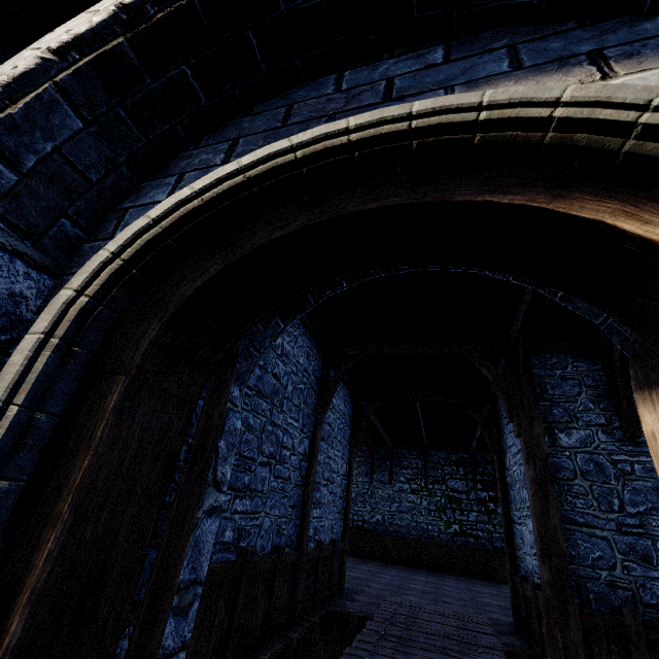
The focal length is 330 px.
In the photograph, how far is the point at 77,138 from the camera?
1366 mm

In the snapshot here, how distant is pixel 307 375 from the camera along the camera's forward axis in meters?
6.53

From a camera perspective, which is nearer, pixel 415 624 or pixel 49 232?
pixel 49 232

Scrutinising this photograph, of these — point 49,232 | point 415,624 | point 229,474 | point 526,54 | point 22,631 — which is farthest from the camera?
point 415,624

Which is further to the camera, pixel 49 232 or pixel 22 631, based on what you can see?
pixel 49 232

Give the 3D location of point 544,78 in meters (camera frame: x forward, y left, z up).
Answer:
(1.14, -0.74, 0.87)

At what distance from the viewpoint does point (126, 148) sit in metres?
1.51

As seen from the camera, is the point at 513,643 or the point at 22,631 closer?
the point at 22,631

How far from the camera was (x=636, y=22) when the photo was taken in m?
1.15

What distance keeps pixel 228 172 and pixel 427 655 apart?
5998mm

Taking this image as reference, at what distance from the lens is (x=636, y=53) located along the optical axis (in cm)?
107

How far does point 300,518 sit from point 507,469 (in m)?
5.14

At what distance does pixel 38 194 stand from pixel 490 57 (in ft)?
6.16

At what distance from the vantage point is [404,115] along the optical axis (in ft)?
3.43

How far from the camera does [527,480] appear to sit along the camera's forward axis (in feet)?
17.4

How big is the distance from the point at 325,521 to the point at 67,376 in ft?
24.6

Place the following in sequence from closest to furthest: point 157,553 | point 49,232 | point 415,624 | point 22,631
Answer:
point 22,631 < point 49,232 < point 157,553 < point 415,624

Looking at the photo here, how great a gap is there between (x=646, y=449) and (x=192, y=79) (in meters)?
7.25

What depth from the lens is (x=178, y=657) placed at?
1.98m

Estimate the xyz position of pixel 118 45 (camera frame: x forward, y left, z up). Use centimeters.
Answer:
(132, 84, 113)

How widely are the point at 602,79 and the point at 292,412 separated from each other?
18.0 feet

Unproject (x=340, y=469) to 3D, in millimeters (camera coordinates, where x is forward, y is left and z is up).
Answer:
(8438, -277, -3573)

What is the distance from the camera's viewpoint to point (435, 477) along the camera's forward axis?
1617 cm
